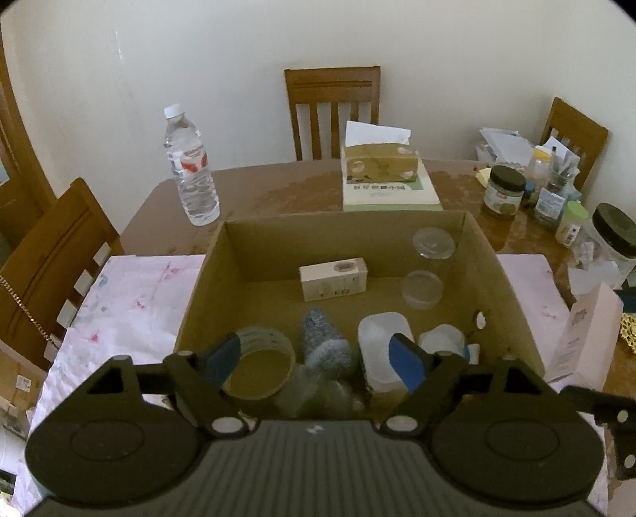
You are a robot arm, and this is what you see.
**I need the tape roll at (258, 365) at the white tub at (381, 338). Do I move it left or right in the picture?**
Right.

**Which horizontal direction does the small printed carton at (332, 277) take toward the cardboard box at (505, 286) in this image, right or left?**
Right.

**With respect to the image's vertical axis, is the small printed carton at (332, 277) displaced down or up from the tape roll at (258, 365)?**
Up.

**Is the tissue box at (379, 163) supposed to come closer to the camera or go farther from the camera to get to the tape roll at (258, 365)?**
Closer.

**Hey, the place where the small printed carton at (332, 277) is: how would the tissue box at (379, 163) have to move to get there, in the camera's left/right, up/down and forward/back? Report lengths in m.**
Left by 0.092 metres, then down by 0.193 metres, then back by 0.144 metres.

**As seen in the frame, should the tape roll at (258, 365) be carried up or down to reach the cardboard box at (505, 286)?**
Up.

